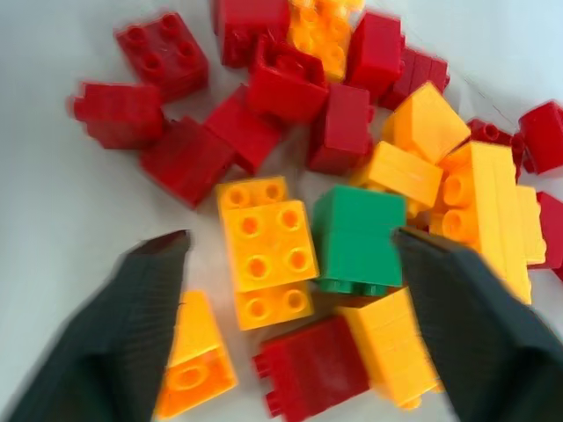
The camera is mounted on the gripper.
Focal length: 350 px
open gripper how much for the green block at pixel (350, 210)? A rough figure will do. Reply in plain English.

That'd be about 18 millimetres.

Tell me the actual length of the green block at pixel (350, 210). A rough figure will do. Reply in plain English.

It's 39 millimetres long.

